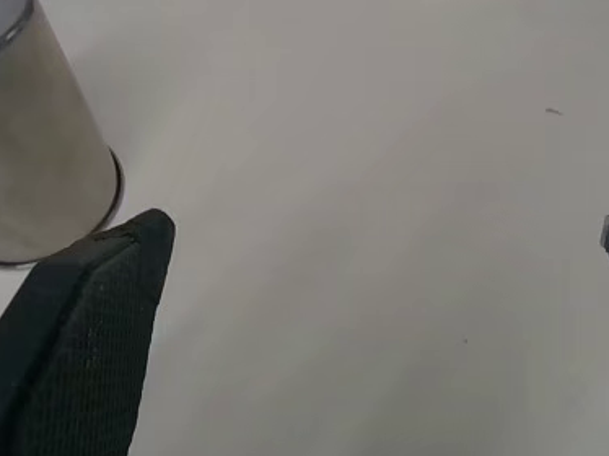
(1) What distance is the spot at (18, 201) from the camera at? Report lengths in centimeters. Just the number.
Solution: 19.6
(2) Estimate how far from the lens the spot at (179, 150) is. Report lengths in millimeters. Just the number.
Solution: 246
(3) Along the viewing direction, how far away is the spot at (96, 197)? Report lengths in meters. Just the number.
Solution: 0.224
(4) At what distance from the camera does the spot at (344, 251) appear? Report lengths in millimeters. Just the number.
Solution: 220
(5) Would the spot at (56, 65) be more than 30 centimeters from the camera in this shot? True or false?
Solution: false
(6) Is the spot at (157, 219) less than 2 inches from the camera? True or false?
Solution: false
